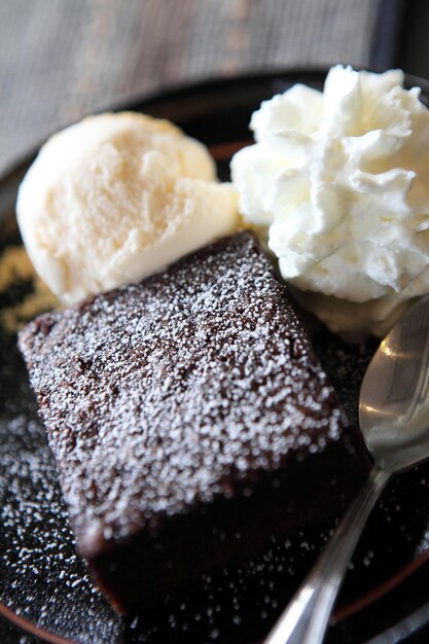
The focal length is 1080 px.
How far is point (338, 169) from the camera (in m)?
0.250
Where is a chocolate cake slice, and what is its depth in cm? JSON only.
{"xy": [189, 421], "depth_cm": 22.8}
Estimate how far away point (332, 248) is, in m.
0.252
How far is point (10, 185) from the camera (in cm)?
31.9
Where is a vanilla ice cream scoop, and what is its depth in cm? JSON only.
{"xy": [119, 203], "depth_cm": 27.3}
